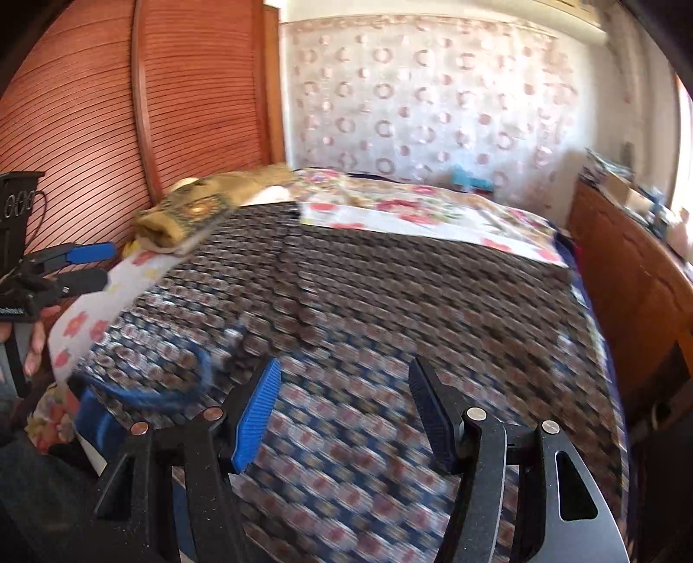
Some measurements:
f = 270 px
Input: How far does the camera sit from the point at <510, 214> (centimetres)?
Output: 112.9 cm
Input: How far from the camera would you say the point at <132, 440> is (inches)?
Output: 2.2 in
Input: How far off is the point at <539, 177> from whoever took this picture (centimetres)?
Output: 142.7 cm
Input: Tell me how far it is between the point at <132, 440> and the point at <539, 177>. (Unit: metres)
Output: 2.176 m
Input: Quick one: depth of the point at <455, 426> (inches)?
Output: 2.9 in
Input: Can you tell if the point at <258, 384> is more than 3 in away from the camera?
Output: yep
